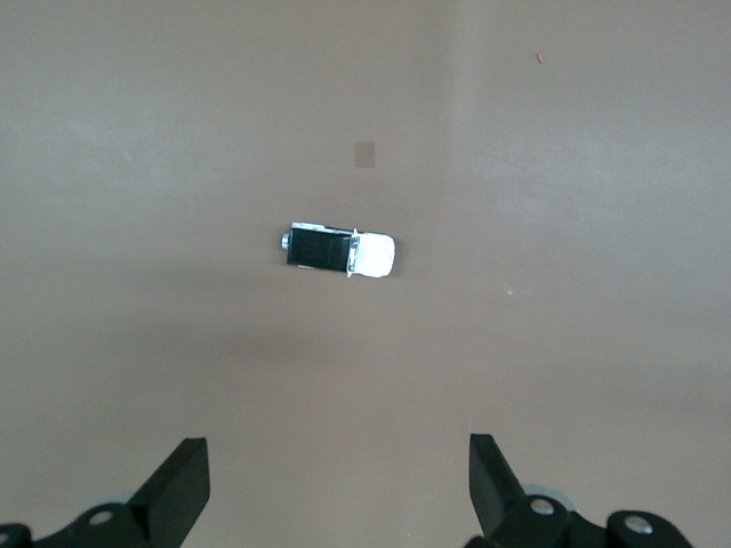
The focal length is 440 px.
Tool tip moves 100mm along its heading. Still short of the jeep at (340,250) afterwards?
Yes.
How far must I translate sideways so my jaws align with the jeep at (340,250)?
Something like 0.023m left.
